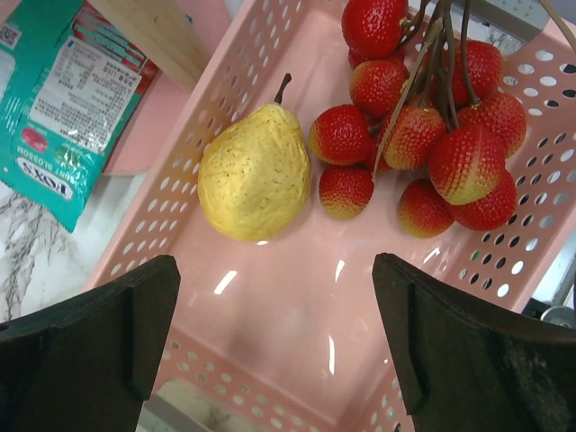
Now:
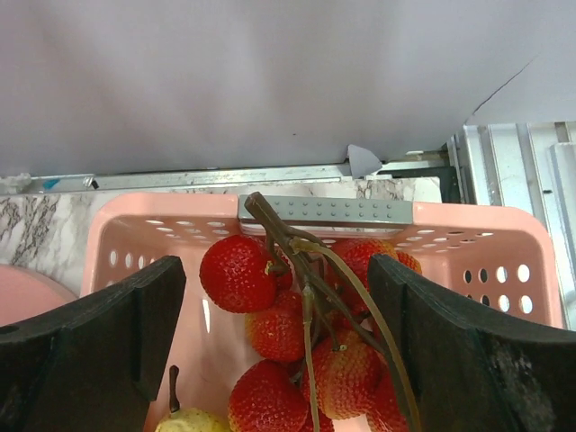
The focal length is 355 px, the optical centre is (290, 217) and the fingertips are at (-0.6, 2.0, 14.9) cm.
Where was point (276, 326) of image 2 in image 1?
[383, 73]
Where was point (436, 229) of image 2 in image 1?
[557, 52]
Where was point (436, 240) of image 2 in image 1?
[543, 82]
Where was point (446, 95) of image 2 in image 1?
out of view
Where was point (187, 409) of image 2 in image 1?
[285, 107]
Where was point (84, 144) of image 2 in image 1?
out of view
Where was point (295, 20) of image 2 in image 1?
out of view
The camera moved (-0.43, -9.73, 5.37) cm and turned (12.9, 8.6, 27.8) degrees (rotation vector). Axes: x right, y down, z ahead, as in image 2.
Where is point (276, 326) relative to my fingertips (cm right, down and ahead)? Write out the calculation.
Match in image 1: (383, 73)
Lens distortion: small
With the camera's turn undone = (383, 73) rotated by (-12.9, -8.6, -27.8) degrees = (272, 146)
Shift in y = 146 - 326 = -180 px
Pixels from centre = 146 - 217 = -71 px
Depth = (focal length * move down - pixels from centre * move ahead) / shift = (355 * (-9.73) - (-71) * 5.37) / (-180) = (-3454.15 - (-381.27)) / (-180) = -3072.88 / (-180) = 17.1 cm
Right of the camera = (x - centre x) * depth / focal length = (276 - 290) * 17.1 / 355 = -0.7 cm
Down from the camera = (y - centre y) * depth / focal length = (326 - 217) * 17.1 / 355 = 5.3 cm
From the fingertips = (right, down, depth) - fingertips = (-0.7, 5.3, 17.1) - (-0.6, 2.0, 14.9) = (-0.1, 3.3, 2.2) cm
Between the fingers? no
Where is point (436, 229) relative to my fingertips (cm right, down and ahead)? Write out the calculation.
Match in image 1: (557, 52)
Lens distortion: small
With the camera's turn undone = (557, 52) rotated by (-12.9, -8.6, -27.8) degrees = (393, 73)
Shift in y = 73 - 229 = -156 px
Pixels from centre = 73 - 217 = -144 px
Depth = (focal length * move down - pixels from centre * move ahead) / shift = (355 * (-9.73) - (-144) * 5.37) / (-156) = (-3454.15 - (-773.28)) / (-156) = -2680.87 / (-156) = 17.2 cm
Right of the camera ~ 7.2 cm
Down from the camera ~ 0.5 cm
From the fingertips = (right, down, depth) - fingertips = (7.2, 0.5, 17.2) - (-0.6, 2.0, 14.9) = (7.8, -1.5, 2.3) cm
Between the fingers? no
